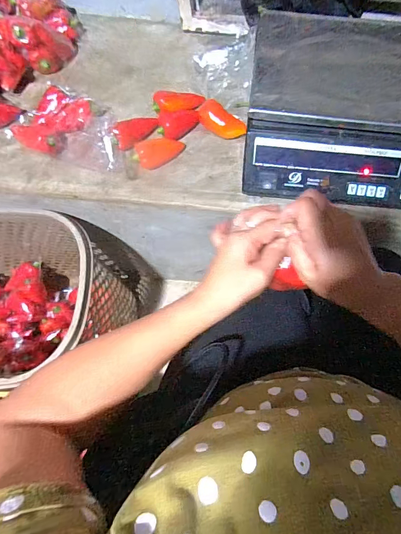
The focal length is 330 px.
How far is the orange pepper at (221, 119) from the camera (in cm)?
60.4
